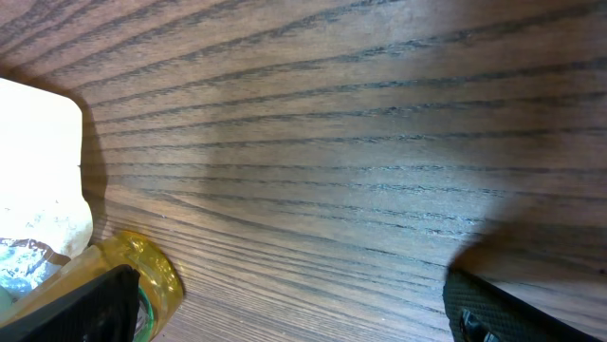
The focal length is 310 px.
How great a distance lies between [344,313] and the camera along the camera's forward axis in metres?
0.128

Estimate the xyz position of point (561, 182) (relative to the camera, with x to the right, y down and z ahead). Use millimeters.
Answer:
(59, 3, 69)

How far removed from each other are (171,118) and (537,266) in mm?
121

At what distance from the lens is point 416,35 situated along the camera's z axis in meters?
0.066

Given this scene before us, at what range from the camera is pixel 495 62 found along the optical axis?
63mm

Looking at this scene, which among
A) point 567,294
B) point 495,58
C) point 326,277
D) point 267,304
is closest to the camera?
point 495,58

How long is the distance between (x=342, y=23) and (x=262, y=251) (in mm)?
92

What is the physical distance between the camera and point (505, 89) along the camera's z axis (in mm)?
64

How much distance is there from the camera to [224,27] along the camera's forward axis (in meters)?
0.083

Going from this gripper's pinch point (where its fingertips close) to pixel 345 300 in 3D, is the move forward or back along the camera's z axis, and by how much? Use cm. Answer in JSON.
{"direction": "forward", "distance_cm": 2.8}

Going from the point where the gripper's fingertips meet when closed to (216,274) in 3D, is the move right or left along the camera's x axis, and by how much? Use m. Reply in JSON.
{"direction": "left", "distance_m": 0.042}

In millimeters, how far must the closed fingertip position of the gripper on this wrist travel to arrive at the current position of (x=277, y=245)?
29

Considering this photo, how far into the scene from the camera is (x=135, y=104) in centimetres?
11.3

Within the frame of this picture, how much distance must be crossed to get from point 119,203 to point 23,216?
38 millimetres

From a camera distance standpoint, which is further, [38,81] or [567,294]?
[38,81]

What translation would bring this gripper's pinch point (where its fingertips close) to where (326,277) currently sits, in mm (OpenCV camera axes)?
(10, 7, 25)

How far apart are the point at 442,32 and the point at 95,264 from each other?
0.168 m

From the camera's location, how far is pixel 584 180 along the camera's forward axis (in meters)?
0.067

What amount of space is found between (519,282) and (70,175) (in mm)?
170

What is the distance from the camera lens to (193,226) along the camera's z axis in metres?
0.139

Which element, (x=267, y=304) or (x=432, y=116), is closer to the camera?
(x=432, y=116)

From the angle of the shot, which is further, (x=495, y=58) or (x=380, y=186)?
(x=380, y=186)

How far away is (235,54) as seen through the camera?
8.6 cm

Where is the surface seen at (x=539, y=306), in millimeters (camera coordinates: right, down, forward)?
(69, 40, 89)

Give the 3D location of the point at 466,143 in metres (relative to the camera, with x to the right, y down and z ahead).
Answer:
(0.040, -0.006, 0.073)

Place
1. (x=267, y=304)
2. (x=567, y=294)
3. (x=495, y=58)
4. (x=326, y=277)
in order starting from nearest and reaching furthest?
(x=495, y=58), (x=567, y=294), (x=326, y=277), (x=267, y=304)

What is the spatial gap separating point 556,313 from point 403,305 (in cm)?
4.4
